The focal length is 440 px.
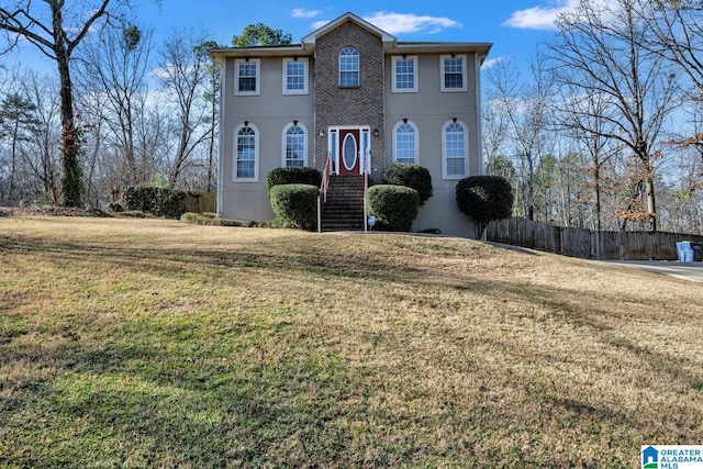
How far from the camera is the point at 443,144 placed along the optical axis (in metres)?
15.6

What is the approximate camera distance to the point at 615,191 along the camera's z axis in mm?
22266

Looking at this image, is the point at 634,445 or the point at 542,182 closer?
the point at 634,445

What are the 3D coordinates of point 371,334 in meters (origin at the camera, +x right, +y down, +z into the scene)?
(0.22, 1.08, 4.72)

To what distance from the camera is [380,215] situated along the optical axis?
13.0 meters

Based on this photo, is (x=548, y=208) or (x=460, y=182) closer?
(x=460, y=182)

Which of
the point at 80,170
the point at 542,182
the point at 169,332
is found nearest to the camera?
the point at 169,332

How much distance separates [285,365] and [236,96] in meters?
14.3

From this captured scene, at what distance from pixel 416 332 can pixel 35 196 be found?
38551mm

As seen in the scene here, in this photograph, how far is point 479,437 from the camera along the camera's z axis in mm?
3066

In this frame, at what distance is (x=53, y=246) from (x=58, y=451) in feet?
21.7

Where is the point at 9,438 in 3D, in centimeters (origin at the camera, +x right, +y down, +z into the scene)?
(-220, 131, 282)

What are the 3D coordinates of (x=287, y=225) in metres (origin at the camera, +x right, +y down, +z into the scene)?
(-1.97, -0.27, 13.44)

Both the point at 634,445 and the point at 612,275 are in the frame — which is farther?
the point at 612,275

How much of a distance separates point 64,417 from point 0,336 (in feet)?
6.05

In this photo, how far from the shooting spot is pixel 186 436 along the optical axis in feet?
9.57

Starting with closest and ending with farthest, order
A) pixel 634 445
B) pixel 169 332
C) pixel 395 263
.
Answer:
pixel 634 445 → pixel 169 332 → pixel 395 263

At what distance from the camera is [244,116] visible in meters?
16.1

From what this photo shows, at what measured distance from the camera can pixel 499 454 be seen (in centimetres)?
291

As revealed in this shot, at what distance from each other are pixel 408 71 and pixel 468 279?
10.8 meters

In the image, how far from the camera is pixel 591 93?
24625 mm

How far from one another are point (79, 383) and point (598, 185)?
981 inches

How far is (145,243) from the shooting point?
28.9ft
